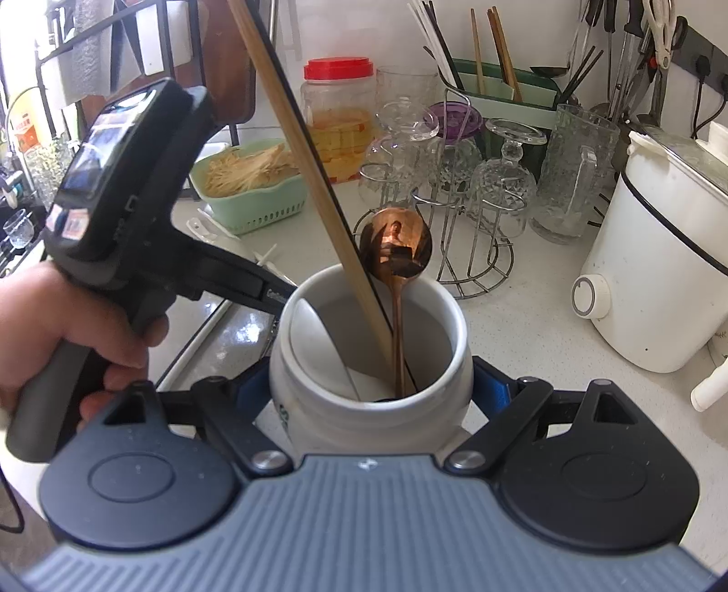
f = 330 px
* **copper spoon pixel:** (x=395, y=248)
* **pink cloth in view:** false
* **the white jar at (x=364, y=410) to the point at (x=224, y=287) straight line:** 0.094 metres
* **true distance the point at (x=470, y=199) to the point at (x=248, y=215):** 0.240 metres
